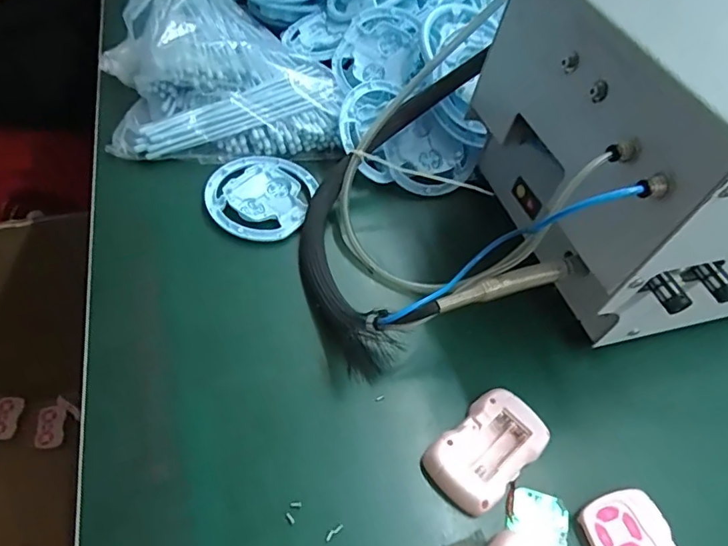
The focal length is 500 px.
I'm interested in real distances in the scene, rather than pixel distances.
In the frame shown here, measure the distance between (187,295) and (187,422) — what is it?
4.23 inches

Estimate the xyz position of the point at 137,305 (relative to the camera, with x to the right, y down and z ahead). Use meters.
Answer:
(-0.185, 0.026, 0.395)

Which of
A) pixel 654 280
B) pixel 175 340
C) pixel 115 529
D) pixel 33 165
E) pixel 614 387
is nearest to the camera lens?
pixel 115 529

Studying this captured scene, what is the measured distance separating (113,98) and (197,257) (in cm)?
23.0

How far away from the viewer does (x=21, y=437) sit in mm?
930

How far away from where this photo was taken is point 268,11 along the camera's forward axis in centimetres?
64.9

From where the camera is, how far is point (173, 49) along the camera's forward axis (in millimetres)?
488

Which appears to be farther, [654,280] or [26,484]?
[26,484]

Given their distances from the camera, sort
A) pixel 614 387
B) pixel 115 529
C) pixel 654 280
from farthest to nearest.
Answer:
pixel 614 387 → pixel 654 280 → pixel 115 529

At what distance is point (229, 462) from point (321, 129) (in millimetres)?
328

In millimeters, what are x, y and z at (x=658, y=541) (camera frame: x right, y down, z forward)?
(187, 172, 331)

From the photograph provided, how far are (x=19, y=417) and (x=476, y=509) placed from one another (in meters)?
0.999

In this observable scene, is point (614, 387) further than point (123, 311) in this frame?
Yes

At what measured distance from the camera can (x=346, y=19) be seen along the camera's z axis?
1.903 ft

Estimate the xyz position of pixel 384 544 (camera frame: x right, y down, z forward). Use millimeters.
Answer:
(12, 170, 310)

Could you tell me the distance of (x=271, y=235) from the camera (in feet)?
1.453

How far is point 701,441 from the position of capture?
417 millimetres

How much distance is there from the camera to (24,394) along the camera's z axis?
0.961m

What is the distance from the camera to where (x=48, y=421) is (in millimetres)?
954

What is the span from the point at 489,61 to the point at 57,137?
667 millimetres

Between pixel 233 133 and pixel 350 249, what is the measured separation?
0.169 m

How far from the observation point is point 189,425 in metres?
0.347
